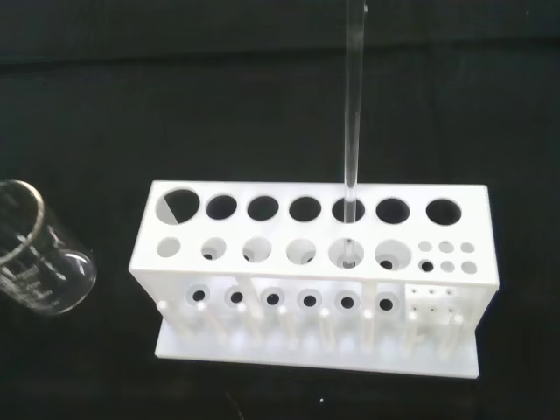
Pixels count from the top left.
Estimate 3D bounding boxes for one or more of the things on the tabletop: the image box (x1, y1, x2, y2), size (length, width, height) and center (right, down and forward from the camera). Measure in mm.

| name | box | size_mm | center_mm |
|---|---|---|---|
| white test tube rack | [130, 181, 499, 378] | [225, 99, 91] | [22, 48, 374] |

